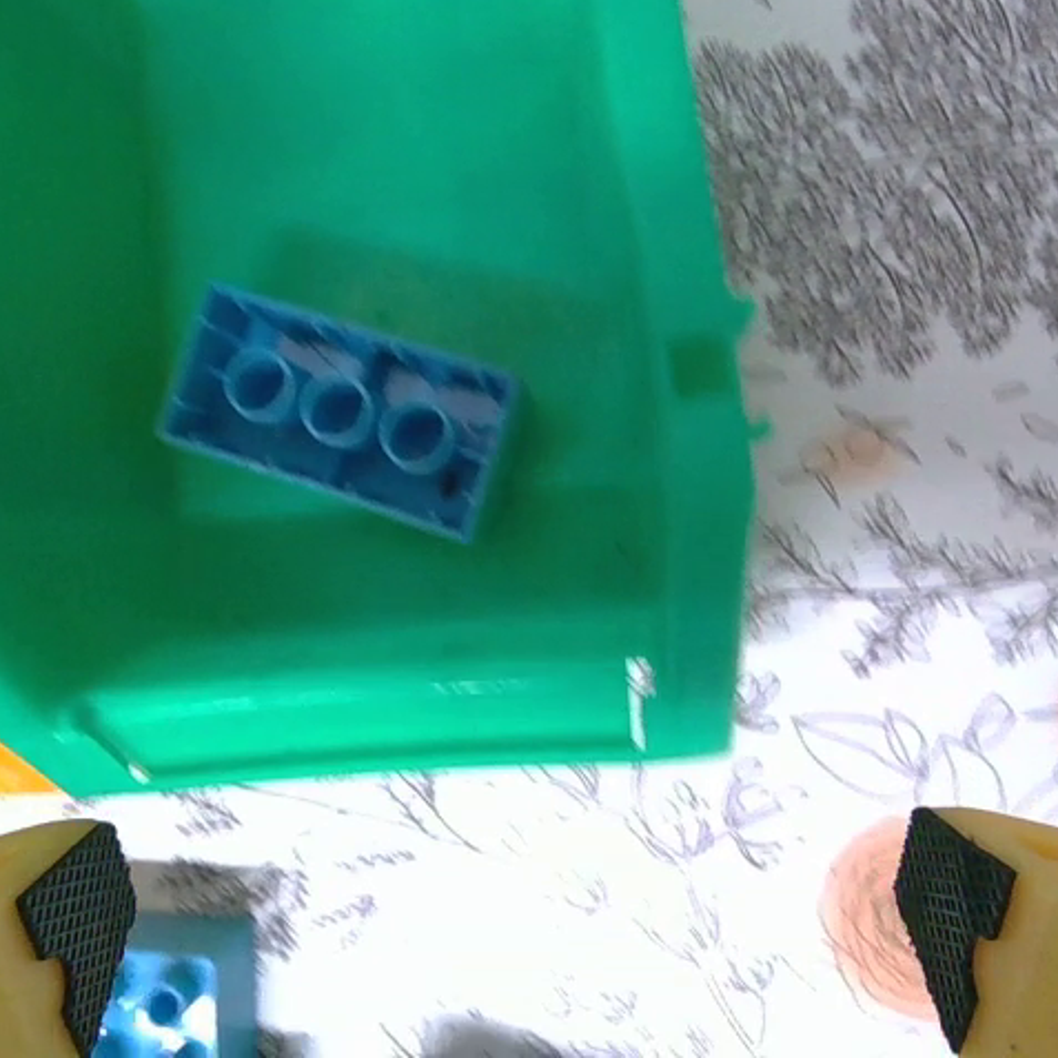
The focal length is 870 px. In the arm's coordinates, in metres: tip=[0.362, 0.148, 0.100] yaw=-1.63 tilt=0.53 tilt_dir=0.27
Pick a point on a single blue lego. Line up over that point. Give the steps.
Single blue lego: at (176, 981)
Spot straight below the gripper: (569, 756)
Offset right in the image ≈ -0.080 m
Offset up in the image ≈ -0.049 m
Image right, in the arm's axes = (cos(yaw), sin(yaw)) = (cos(-1.63), sin(-1.63)) = (-0.059, -0.998)
Image up, in the arm's axes = (-sin(yaw), cos(yaw)) = (0.998, -0.059)
Move = offset right * image right + offset up * image up = -0.080 * (-0.059, -0.998) + (-0.049) * (0.998, -0.059) = (-0.044, 0.083) m
Target = tip + move = (0.362, 0.148) + (-0.044, 0.083) = (0.318, 0.231) m
Distance to move = sqrt((-0.044)^2 + 0.083^2) = 0.094 m
Lined up before the move (within 0.02 m)? 0.094 >= 0.02, so no
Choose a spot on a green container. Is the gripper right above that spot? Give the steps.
Green container: at (697, 260)
Spot straight below the gripper: (569, 756)
Offset right in the image ≈ 0.022 m
Offset up in the image ≈ 0.065 m
Image right, in the arm's axes = (cos(yaw), sin(yaw)) = (cos(-1.63), sin(-1.63)) = (-0.059, -0.998)
Image up, in the arm's axes = (-sin(yaw), cos(yaw)) = (0.998, -0.059)
Move = offset right * image right + offset up * image up = 0.022 * (-0.059, -0.998) + 0.065 * (0.998, -0.059) = (0.064, -0.026) m
Target = tip + move = (0.362, 0.148) + (0.064, -0.026) = (0.426, 0.122) m
Distance to move = sqrt(0.064^2 + (-0.026)^2) = 0.069 m
Lined up (within 0.02 m)? 0.069 >= 0.02, so no
